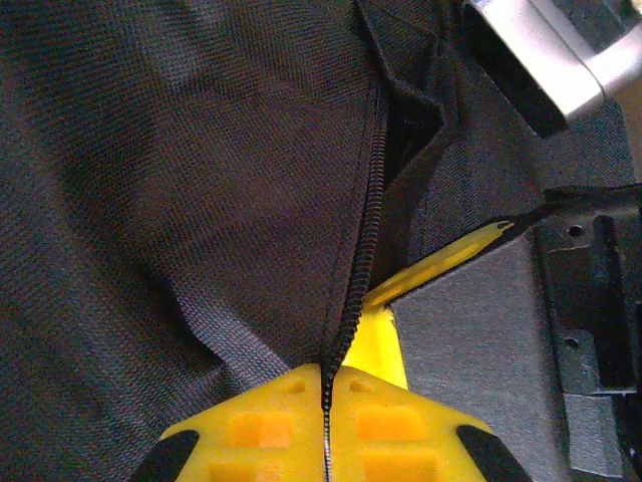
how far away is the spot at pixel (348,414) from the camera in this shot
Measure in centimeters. 6.9
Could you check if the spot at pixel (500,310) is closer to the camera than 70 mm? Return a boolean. False
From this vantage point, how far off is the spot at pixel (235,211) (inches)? 4.4
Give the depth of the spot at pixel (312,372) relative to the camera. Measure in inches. 3.4
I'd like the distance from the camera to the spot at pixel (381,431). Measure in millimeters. 72
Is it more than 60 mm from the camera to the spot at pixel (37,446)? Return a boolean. True
